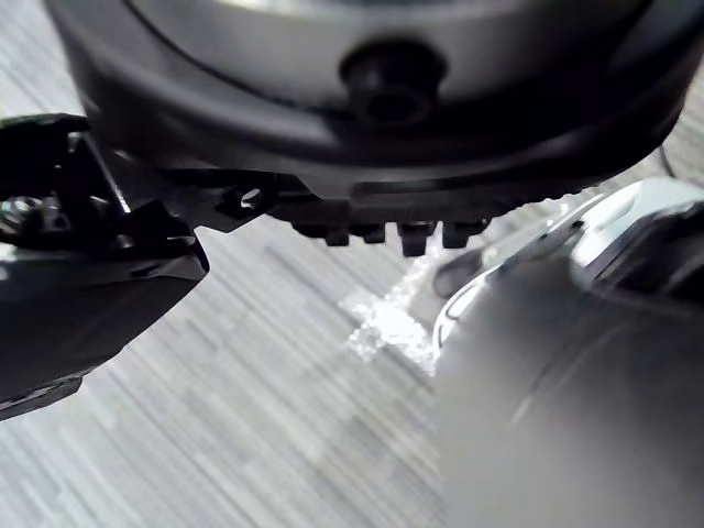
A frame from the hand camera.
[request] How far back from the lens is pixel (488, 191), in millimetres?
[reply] 67 mm.
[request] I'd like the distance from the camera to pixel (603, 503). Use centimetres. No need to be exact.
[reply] 8 cm.
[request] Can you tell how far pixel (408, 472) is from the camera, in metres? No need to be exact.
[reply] 0.68 m.
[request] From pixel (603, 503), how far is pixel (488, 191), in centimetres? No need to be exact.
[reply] 8 cm.
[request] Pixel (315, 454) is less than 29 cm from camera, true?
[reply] No.
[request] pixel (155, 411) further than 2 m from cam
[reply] No.
